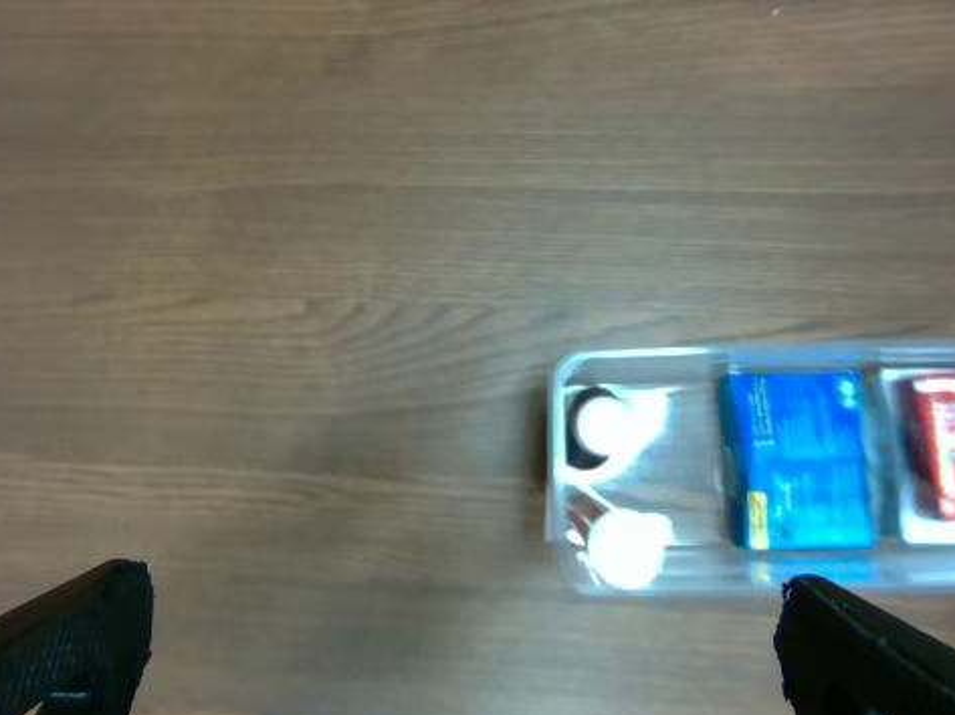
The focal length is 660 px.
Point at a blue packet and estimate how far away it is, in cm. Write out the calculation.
Pixel: (798, 497)
Endpoints: (789, 371), (804, 548)
Size in pixels = √((804 − 789)² + (548 − 371)²) = 178 px
Real size ≈ 11.2 cm
Distance from the camera = focal length × real size / size in pixels = 660 × 11.2 / 178 = 41.5 cm
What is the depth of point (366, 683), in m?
0.433
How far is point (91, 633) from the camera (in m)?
0.081
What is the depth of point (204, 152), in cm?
48.4
